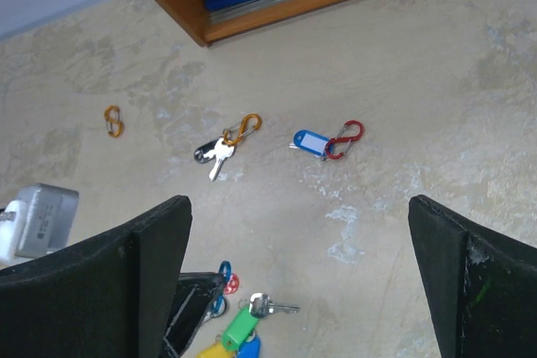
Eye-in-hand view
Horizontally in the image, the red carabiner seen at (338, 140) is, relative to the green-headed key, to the right.
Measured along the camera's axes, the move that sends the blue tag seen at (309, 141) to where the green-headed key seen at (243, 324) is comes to 68 mm to the left, 191 mm down and 39 mm back.
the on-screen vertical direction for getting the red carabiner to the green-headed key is down
